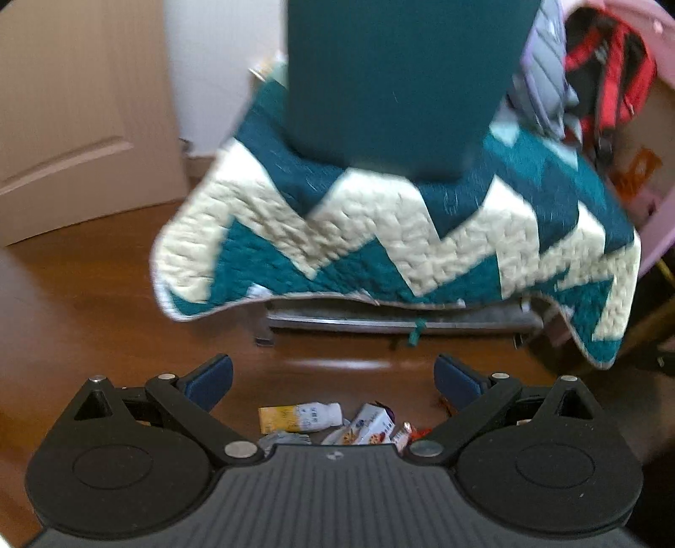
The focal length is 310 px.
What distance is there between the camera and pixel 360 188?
0.274 m

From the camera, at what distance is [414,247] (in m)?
0.319

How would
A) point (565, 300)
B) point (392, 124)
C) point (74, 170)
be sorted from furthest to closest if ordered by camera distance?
point (74, 170)
point (565, 300)
point (392, 124)

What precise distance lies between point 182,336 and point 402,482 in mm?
600

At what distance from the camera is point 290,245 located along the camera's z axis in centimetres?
33.7

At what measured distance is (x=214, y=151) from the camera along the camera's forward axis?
771 millimetres

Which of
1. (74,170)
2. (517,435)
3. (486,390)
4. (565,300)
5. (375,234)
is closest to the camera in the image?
(517,435)

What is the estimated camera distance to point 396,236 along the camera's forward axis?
30.6 centimetres

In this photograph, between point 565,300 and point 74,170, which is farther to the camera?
point 74,170

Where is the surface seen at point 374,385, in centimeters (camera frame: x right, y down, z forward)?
(6.9, 18.9, 54.5)

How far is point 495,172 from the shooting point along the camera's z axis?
1.046ft

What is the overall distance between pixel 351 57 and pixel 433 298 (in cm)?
30.2

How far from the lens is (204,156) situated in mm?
775

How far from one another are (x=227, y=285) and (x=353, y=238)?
0.500 ft

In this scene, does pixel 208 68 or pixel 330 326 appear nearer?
pixel 330 326

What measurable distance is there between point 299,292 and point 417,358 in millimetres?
300

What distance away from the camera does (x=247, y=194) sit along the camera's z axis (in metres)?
0.274

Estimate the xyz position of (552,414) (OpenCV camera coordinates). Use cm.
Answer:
(5.7, 3.5, 6.4)

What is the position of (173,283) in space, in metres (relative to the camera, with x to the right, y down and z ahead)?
(-0.173, 0.004, 0.308)

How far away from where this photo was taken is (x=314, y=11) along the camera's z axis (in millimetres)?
165

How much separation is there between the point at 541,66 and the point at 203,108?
29.38 inches

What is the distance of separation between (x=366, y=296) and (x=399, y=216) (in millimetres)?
143

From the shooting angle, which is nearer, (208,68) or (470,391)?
(470,391)
